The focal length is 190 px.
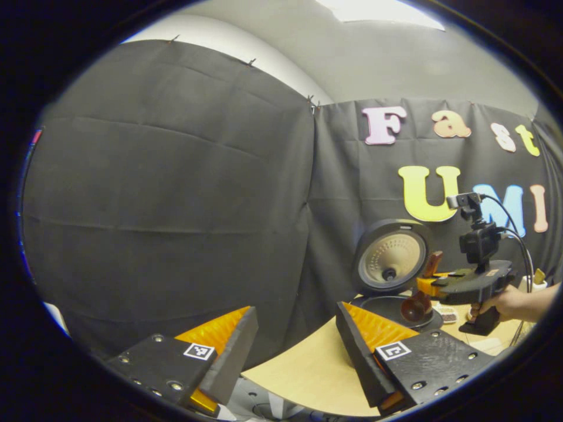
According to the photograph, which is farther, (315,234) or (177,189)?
(315,234)

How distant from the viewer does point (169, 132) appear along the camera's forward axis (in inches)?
22.26

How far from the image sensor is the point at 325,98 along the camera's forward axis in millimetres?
2522

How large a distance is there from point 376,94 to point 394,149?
2323 mm

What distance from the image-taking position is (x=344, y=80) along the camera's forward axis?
84.77 inches

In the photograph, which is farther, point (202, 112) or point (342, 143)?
point (342, 143)

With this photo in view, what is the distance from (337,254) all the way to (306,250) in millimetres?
200

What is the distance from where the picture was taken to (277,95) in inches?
40.09

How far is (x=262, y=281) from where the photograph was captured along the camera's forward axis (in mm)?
883

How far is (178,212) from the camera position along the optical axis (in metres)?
0.615

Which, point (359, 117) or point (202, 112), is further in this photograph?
point (359, 117)

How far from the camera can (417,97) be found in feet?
2.710

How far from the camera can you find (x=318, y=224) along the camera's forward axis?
1.101m

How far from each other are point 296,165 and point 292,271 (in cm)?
71.8

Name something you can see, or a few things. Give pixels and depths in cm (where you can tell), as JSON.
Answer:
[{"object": "spoon", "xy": [420, 296]}, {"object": "rice cooker", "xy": [390, 296], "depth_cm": 50.1}]

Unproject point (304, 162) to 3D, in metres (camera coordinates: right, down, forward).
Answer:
(0.144, -0.352, 1.155)

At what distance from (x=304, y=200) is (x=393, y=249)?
2.305 feet

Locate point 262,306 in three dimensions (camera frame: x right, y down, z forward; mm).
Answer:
(-110, 565, 866)
